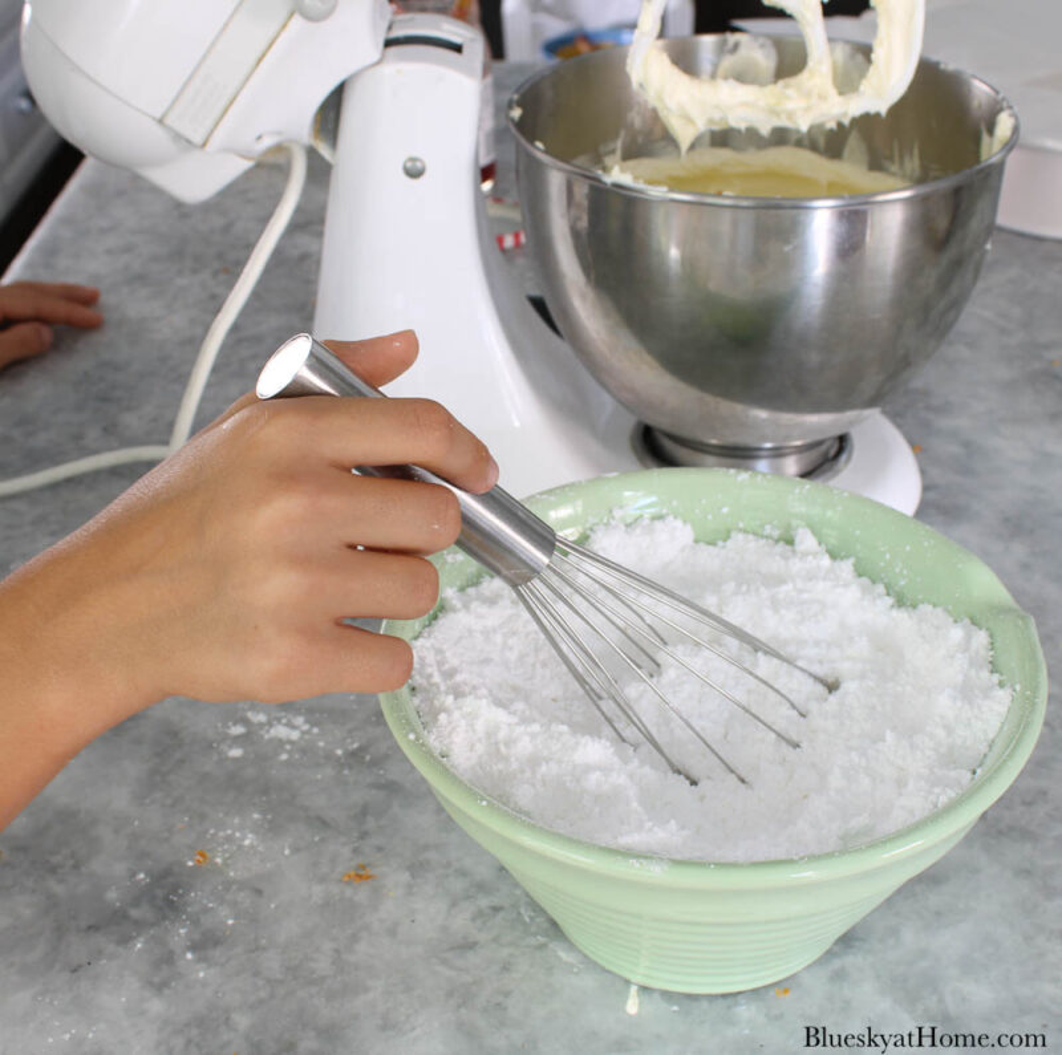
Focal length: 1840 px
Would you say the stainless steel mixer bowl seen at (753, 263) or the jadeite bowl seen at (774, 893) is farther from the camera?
The stainless steel mixer bowl
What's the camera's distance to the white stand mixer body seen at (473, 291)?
85.9 centimetres
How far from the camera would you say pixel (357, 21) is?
80.3 centimetres
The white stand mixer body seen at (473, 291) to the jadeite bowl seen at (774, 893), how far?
37.9 centimetres
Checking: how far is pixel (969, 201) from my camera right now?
75.9 centimetres
